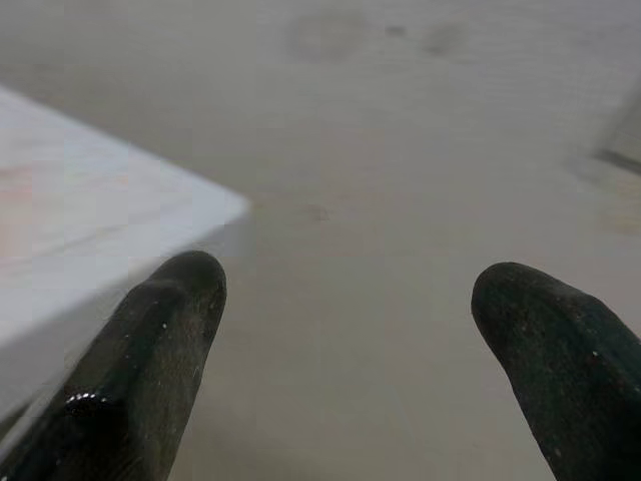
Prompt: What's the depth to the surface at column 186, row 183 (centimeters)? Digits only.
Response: 34.8

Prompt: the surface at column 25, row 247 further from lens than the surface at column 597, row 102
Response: No.

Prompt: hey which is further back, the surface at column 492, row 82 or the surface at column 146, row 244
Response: surface at column 492, row 82

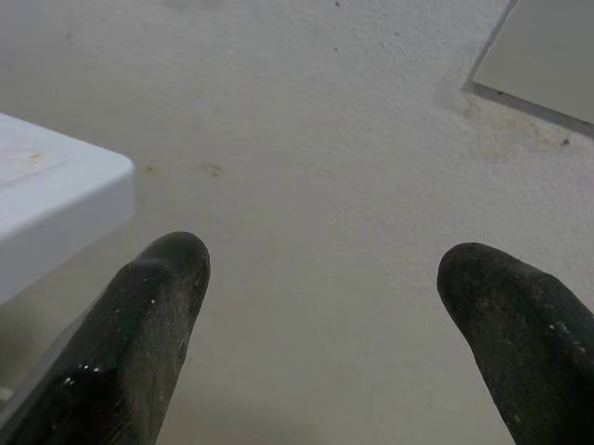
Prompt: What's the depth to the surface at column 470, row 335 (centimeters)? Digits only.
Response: 9.0

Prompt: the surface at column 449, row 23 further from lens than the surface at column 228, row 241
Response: No.

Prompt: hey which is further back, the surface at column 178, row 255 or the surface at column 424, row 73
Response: surface at column 424, row 73

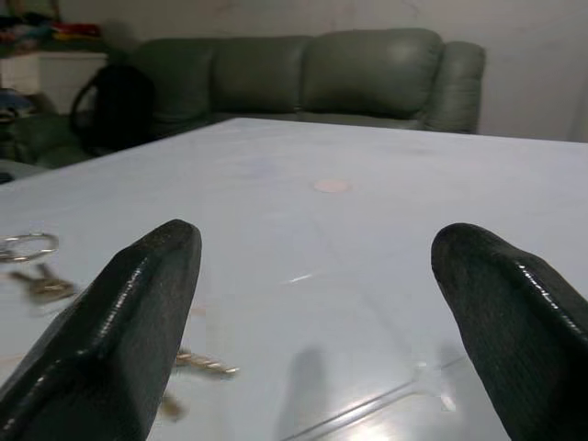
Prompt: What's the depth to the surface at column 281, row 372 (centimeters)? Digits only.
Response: 19.5

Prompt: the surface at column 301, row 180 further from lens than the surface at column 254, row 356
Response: Yes.

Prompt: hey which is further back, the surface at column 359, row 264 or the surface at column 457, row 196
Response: surface at column 457, row 196

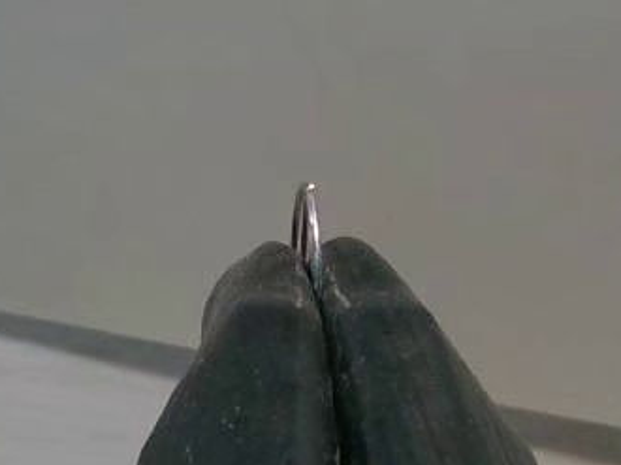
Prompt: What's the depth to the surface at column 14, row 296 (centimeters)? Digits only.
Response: 23.4

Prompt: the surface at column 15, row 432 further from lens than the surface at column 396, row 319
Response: Yes.

